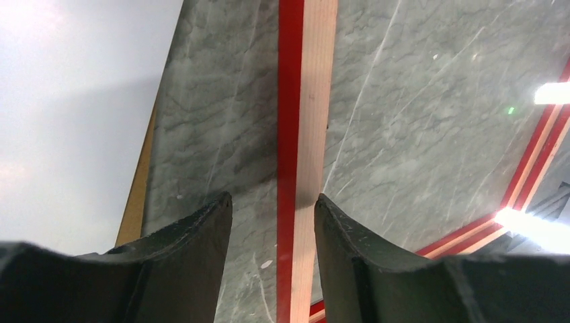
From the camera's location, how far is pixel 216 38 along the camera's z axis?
11.6 cm

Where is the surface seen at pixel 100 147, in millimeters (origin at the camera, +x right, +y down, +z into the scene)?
(-70, -6, 109)

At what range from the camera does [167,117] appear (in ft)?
0.39

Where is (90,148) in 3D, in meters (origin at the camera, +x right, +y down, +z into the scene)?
(-0.073, -0.006, 0.108)

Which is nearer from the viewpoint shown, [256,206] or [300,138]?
[300,138]

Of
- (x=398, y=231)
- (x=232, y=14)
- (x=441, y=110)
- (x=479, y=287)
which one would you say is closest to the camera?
(x=479, y=287)

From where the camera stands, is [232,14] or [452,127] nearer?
[232,14]

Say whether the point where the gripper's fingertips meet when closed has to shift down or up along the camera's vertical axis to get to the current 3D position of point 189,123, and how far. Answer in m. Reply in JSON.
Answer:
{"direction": "up", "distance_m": 0.035}

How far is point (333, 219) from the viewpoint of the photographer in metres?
0.10

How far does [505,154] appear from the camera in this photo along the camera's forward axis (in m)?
0.30

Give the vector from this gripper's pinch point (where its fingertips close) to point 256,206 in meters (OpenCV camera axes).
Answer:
(-0.010, 0.007, 0.016)

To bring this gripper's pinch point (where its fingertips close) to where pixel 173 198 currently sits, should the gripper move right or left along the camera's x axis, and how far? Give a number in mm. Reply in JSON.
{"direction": "left", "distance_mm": 46}

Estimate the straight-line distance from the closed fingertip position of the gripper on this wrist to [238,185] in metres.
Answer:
0.02

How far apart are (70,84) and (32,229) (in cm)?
6.1

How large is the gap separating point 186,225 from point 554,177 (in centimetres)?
54.7

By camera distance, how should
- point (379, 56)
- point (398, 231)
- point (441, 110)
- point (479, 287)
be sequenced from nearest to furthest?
point (479, 287), point (379, 56), point (441, 110), point (398, 231)

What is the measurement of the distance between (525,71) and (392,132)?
15.8 cm

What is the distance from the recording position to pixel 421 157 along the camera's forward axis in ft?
0.74

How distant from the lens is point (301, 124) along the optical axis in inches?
5.26

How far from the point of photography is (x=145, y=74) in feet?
0.34

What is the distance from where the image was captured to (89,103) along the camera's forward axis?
0.332ft

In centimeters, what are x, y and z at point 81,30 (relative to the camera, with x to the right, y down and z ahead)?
(-6.4, -4.2, 9.1)

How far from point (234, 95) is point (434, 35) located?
130mm

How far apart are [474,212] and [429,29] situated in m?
0.25

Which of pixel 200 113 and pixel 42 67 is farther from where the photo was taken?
pixel 200 113

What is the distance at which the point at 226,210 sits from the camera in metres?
0.13

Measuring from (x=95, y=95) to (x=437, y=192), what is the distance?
26.8 cm
